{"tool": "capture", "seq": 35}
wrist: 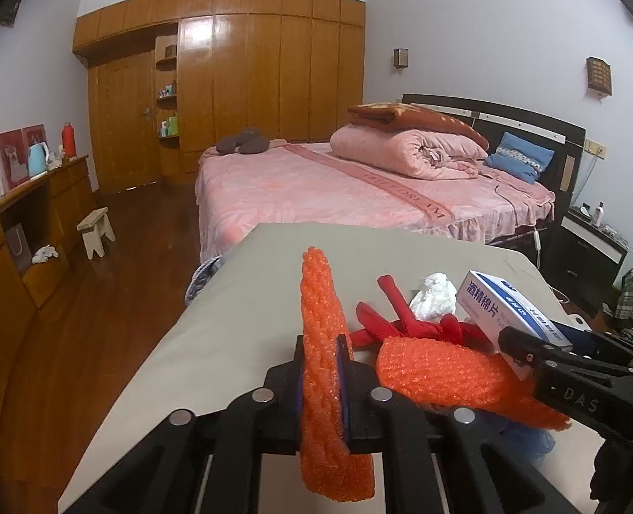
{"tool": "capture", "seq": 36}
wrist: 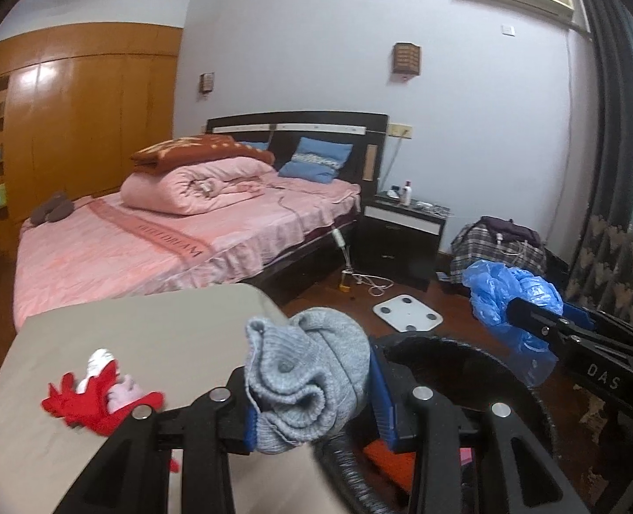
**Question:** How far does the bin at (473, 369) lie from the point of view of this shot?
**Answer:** ~1.2 ft

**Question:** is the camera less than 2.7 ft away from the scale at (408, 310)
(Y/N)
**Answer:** N

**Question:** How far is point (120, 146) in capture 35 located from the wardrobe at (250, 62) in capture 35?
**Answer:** ~6.2 ft

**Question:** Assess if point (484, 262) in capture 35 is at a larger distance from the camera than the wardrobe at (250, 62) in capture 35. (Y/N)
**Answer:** N

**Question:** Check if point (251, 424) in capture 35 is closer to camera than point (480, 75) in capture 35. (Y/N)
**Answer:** Y

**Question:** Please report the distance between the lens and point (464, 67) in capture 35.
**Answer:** ~5.5 ft

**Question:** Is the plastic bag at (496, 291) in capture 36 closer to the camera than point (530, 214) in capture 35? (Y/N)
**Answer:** Y

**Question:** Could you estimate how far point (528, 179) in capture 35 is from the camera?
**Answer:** ~4.1 ft

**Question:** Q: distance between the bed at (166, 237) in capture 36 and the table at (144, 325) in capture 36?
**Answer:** ~1.9 ft

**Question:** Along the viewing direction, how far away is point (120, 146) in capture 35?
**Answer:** ~8.3 ft

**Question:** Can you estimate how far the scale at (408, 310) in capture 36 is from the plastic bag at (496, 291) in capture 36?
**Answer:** ~4.1 ft

